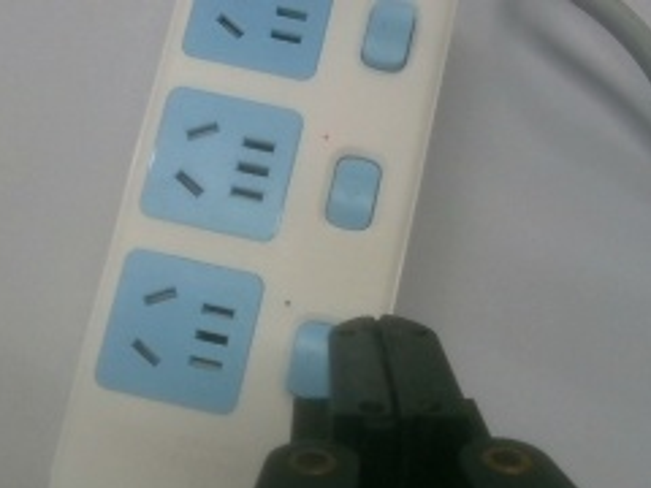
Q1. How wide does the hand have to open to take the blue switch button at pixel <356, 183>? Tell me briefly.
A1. 1 centimetre, roughly.

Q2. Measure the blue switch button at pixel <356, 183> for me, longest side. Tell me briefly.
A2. close to 2 centimetres

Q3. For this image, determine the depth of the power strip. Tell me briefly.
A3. Depth: 14 centimetres.

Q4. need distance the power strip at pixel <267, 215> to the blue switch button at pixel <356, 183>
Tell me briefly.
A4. 2 centimetres

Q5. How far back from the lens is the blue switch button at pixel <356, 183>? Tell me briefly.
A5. Its depth is about 15 centimetres.

